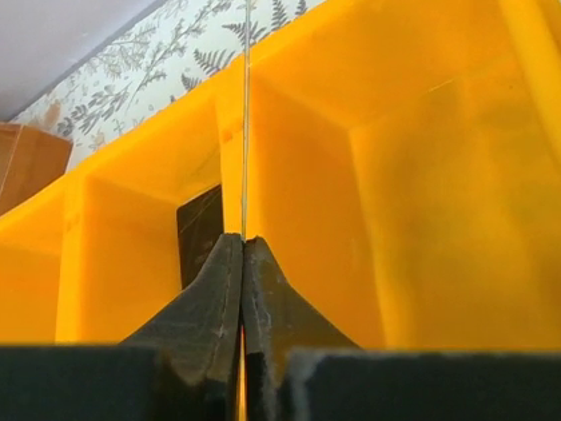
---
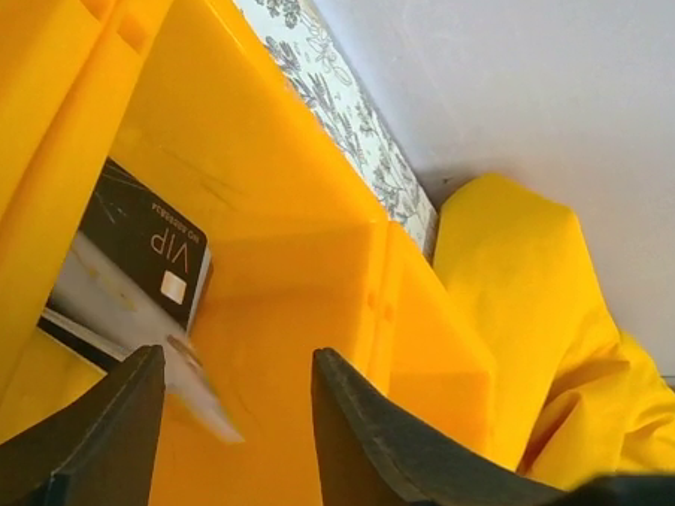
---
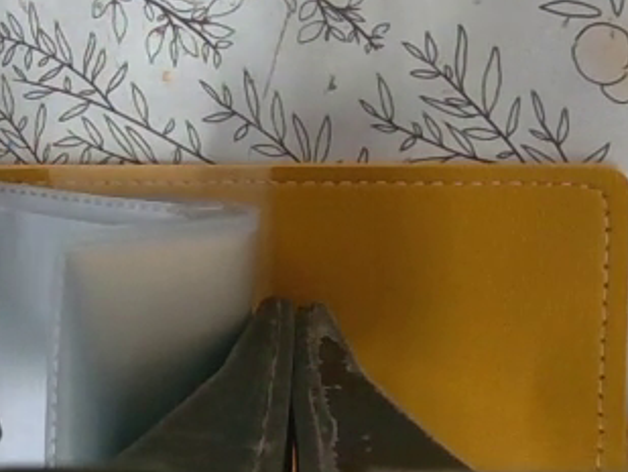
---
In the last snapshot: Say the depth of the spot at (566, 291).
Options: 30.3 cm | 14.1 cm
14.1 cm
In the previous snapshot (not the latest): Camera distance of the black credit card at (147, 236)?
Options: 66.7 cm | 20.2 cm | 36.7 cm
20.2 cm
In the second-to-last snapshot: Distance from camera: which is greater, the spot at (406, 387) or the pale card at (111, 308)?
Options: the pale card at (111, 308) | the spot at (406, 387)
the spot at (406, 387)
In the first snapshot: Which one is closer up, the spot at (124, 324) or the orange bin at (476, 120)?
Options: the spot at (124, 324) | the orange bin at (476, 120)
the orange bin at (476, 120)
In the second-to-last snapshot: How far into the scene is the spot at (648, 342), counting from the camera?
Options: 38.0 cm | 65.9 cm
65.9 cm
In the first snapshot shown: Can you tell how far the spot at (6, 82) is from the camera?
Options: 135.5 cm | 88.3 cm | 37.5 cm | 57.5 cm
57.5 cm
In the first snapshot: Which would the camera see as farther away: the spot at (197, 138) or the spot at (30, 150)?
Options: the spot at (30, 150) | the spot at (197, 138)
the spot at (30, 150)
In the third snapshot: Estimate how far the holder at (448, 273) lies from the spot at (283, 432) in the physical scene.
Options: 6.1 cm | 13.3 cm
6.1 cm
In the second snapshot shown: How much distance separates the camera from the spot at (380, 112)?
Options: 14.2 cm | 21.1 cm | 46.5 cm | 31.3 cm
46.5 cm
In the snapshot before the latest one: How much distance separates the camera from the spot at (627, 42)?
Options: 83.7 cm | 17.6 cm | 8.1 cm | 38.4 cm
38.4 cm
